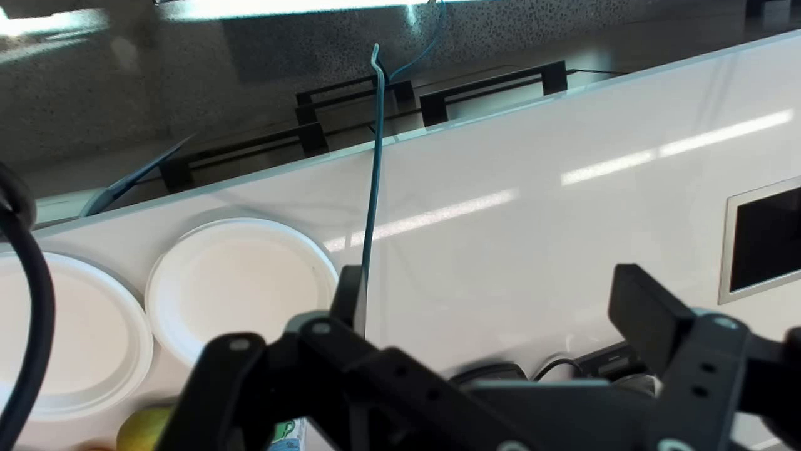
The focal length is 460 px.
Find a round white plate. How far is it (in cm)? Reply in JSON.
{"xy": [246, 274], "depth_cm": 55.7}
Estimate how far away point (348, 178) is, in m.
0.54
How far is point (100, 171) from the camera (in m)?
1.44
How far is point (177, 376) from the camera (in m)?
0.59
